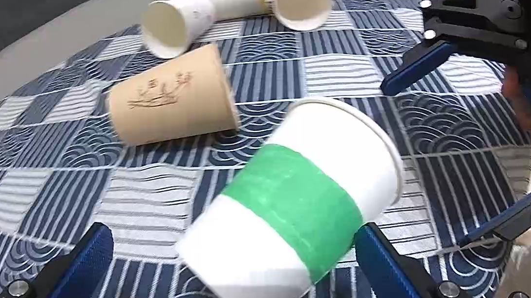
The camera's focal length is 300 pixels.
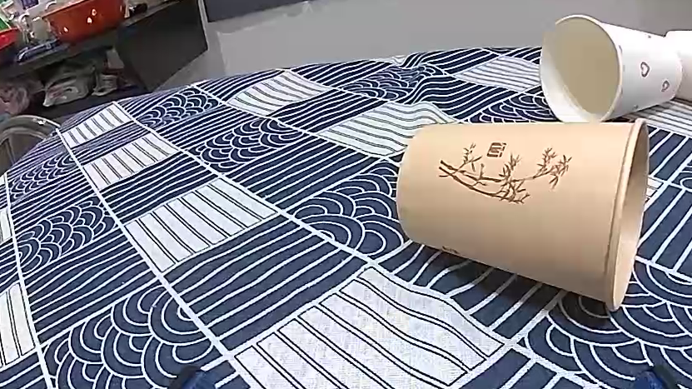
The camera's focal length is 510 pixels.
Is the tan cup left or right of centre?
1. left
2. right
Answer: 2
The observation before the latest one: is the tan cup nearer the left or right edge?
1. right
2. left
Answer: 2
